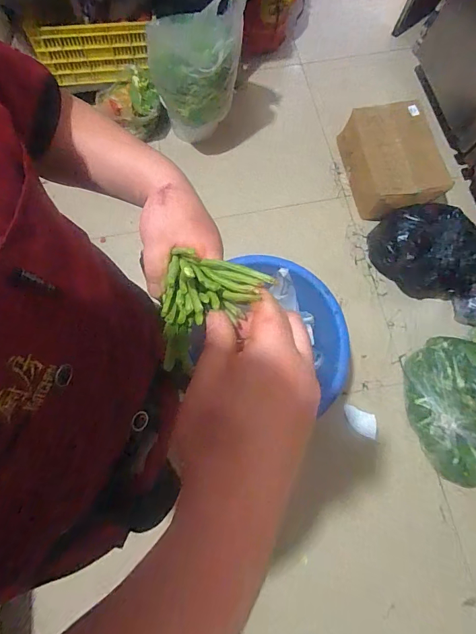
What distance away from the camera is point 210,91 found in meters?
1.185

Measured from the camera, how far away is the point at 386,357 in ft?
4.987

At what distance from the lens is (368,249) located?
1.559 m

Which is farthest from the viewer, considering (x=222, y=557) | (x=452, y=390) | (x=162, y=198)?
(x=452, y=390)

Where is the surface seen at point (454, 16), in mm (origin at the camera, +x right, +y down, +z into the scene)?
(990, -1378, 1465)

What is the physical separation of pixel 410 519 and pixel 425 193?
1.128 meters

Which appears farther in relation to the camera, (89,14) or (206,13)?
(89,14)

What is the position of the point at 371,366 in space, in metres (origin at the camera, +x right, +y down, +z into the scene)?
(0.503, 0.149, 1.511)

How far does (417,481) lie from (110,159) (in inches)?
57.37

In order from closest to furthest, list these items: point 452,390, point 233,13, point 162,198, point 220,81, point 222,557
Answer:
point 222,557 → point 162,198 → point 233,13 → point 220,81 → point 452,390

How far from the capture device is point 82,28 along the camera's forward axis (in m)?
1.208

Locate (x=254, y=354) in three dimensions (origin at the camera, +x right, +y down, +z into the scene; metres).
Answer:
(0.010, 0.017, 0.245)

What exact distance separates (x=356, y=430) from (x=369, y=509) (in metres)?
0.260

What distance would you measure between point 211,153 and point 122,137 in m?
1.384

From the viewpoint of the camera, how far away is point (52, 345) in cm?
28.5

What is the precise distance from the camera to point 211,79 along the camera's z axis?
1.140 m

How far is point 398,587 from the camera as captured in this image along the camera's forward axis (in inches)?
56.37

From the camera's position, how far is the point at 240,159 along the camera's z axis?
1.658 m

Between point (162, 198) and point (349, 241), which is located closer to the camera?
point (162, 198)

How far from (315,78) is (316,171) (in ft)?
1.681

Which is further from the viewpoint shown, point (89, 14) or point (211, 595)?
point (89, 14)

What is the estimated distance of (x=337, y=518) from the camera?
1.542 meters

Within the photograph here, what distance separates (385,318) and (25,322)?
4.862 ft
